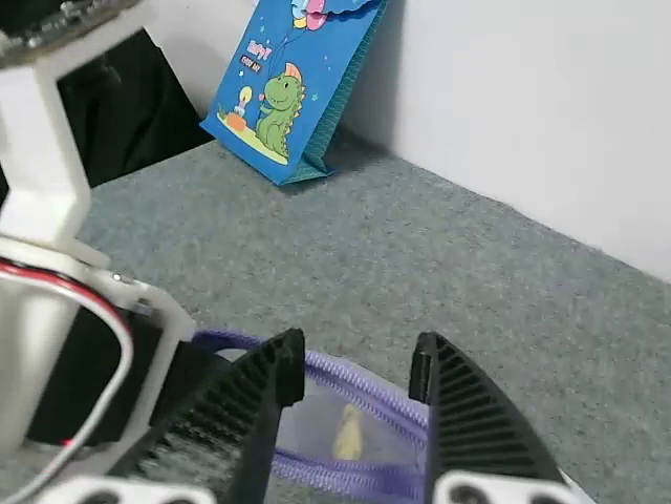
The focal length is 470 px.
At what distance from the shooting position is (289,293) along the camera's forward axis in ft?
1.441

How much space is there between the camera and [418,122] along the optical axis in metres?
0.573

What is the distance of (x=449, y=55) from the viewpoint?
1.647 ft

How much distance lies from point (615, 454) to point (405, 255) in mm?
239

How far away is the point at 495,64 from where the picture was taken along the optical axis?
46.8cm

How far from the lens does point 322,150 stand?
1.847 feet

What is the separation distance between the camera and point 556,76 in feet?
1.410

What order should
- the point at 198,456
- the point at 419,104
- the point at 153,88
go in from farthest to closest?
1. the point at 153,88
2. the point at 419,104
3. the point at 198,456

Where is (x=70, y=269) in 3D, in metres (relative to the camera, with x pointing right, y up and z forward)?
(-0.067, -0.004, 0.115)

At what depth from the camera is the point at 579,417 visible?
1.111ft

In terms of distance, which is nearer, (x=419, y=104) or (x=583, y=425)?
(x=583, y=425)

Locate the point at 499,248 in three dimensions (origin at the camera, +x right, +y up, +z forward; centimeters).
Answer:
(15.5, 0.4, 48.0)

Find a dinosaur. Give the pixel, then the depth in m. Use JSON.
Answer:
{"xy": [281, 95], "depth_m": 0.576}

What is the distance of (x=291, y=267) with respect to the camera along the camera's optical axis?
468mm

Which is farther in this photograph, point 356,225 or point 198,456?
point 356,225

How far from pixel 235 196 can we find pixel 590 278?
1.283 feet

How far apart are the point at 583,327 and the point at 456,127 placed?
0.257 meters

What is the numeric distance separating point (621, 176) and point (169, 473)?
18.02 inches
